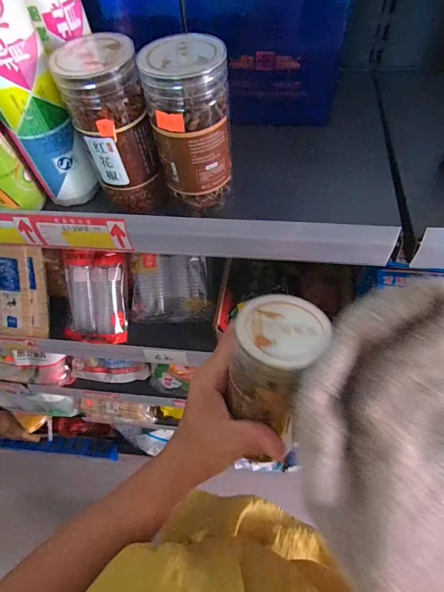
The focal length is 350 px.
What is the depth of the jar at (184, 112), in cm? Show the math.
Endpoints: (175, 35), (214, 209)
Real size ~ 13.8 cm
Size in pixels = sqrt((214 - 175)**2 + (209 - 35)**2) = 178 px
Distance from the camera = focal length * real size / size in pixels = 350 * 13.8 / 178 = 27.1 cm
